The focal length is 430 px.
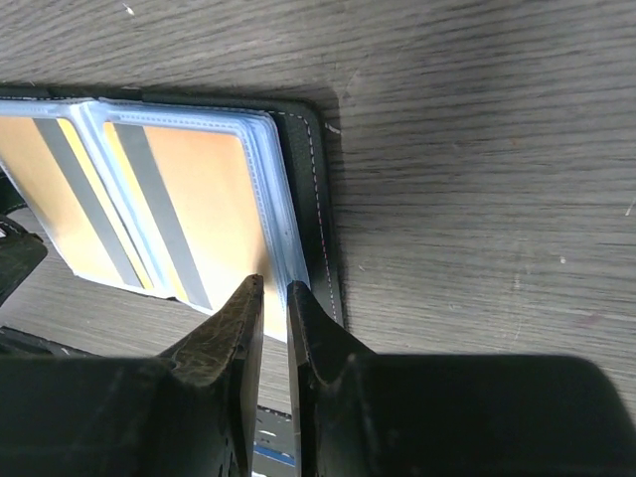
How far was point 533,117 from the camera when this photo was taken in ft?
0.310

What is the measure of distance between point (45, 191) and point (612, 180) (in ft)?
0.639

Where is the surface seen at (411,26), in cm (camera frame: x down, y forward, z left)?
(-4.4, 9.1, -1.9)

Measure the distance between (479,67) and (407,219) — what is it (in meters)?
0.045

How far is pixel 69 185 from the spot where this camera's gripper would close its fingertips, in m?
0.093

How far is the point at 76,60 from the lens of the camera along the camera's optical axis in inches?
5.16

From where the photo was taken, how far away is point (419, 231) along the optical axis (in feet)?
0.410

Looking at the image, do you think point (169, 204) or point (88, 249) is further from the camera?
point (88, 249)

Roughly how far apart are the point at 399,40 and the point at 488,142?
0.100 feet

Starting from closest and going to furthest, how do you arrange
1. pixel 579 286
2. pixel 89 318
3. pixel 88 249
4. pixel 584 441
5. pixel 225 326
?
pixel 584 441, pixel 225 326, pixel 579 286, pixel 88 249, pixel 89 318

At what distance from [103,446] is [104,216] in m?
0.157

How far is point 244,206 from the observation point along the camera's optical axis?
13.0 centimetres

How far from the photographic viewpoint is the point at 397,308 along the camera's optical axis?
0.150 metres

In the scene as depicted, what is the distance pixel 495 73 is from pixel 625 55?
2.1cm

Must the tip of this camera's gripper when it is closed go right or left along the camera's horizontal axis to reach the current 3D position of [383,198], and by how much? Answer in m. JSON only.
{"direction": "right", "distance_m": 0.033}

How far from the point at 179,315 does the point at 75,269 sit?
5.8cm

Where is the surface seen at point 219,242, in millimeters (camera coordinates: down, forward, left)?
(2, 147, 35)

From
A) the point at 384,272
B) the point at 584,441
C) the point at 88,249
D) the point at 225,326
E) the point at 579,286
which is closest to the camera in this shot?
the point at 584,441

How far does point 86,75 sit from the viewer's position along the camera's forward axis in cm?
13.3

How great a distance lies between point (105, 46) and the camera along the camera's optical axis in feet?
0.404

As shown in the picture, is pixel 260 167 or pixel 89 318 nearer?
pixel 260 167

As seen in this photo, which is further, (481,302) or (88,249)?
(88,249)

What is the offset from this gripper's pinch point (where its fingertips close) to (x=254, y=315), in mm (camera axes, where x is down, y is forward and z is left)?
(3, -34, 2)

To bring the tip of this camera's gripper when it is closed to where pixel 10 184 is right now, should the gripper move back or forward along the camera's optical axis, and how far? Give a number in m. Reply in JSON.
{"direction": "forward", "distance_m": 0.048}

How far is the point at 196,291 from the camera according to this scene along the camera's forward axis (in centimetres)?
17.5

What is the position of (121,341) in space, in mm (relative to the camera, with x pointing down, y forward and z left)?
(70, 280, 133)

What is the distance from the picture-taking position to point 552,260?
115 millimetres
